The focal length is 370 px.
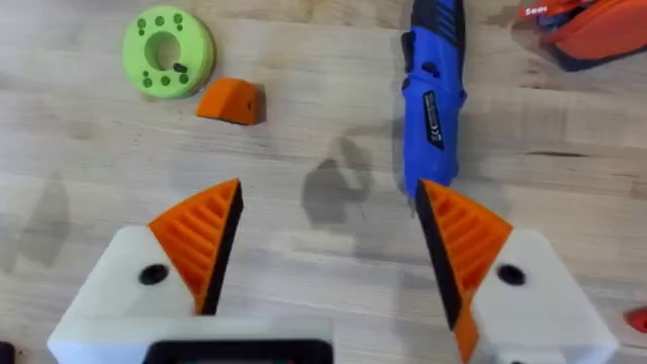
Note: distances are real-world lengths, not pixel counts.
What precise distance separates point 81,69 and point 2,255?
0.763 feet

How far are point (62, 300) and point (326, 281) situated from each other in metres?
0.302

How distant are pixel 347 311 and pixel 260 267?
3.95 inches

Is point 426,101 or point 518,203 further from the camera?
point 518,203

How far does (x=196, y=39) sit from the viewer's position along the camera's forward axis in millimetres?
353

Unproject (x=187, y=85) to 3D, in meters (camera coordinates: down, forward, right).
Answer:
(-0.088, 0.357, -0.136)

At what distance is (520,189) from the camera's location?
0.350 m

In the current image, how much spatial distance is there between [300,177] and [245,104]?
3.55 inches

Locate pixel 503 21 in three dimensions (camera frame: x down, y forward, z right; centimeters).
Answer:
(-14.2, 33.9, 16.1)

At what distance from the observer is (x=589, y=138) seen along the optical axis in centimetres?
33.9

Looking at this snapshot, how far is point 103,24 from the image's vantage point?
0.384 metres

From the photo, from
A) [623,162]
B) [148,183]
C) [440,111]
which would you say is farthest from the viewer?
[148,183]

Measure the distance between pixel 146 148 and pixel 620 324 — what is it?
49.9 centimetres

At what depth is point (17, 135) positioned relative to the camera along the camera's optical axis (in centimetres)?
40.6

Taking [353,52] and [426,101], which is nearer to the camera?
[426,101]

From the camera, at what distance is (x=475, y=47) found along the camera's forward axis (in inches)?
13.55

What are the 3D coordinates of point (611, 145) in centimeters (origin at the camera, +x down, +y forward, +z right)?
(-2.8, 33.7, 25.8)

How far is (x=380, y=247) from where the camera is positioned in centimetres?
36.9

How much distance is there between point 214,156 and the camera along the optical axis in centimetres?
38.1

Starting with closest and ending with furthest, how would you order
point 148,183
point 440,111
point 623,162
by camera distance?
1. point 440,111
2. point 623,162
3. point 148,183

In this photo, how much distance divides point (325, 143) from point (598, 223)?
0.879 ft

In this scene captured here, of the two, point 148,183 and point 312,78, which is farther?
point 148,183

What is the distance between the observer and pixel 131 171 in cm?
39.3
